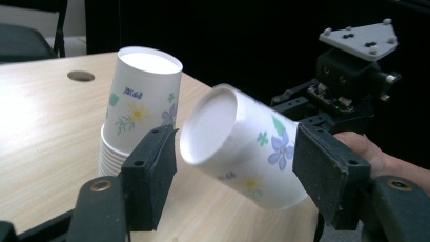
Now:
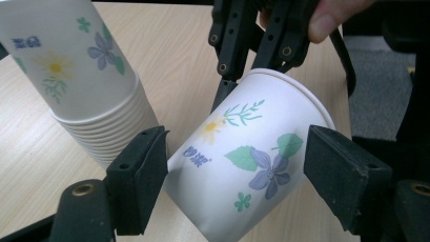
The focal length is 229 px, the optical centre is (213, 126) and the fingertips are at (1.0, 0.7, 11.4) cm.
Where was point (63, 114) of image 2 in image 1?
[113, 142]
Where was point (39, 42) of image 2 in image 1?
[141, 96]
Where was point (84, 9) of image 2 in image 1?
[176, 89]
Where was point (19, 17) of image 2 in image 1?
[142, 80]
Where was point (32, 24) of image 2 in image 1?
[145, 86]
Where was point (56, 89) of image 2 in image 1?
[124, 125]
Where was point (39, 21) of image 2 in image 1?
[151, 86]
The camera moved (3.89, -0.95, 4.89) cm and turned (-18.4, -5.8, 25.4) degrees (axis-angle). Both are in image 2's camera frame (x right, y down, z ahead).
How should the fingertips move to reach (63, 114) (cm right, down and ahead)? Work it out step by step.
In image 1: (113, 142)
Lens distortion: small
Without the rotation = (113, 142) rotated by (18.4, 5.8, -25.4) degrees = (139, 106)
Disparity in x = 139 - 63 = 76 px
Pixels from centre = 139 - 213 = -74 px
Depth = (focal length * move right - pixels from centre * move ahead) / disparity = (229 * 3.89 - (-74) * 4.89) / 76 = (890.81 - (-361.86)) / 76 = 1252.67 / 76 = 16.5 cm
Right of the camera ≈ -11.0 cm
Down from the camera ≈ -0.9 cm
From the fingertips = (right, down, depth) - fingertips = (-11.0, -0.9, 16.5) - (1.0, 0.7, 11.4) = (-12.0, -1.6, 5.1) cm
Between the fingers? no
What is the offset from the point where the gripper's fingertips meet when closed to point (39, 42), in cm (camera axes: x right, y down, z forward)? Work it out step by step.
In image 1: (141, 96)
Lens distortion: small
Without the rotation = (141, 96) rotated by (18.4, 5.8, -25.4) degrees = (138, 52)
Disparity in x = 138 - 39 = 99 px
Pixels from centre = 138 - 213 = -75 px
Depth = (focal length * move right - pixels from centre * move ahead) / disparity = (229 * 3.89 - (-75) * 4.89) / 99 = (890.81 - (-366.75)) / 99 = 1257.56 / 99 = 12.7 cm
Right of the camera ≈ -9.8 cm
Down from the camera ≈ -4.7 cm
From the fingertips = (right, down, depth) - fingertips = (-9.8, -4.7, 12.7) - (1.0, 0.7, 11.4) = (-10.8, -5.4, 1.3) cm
Between the fingers? no
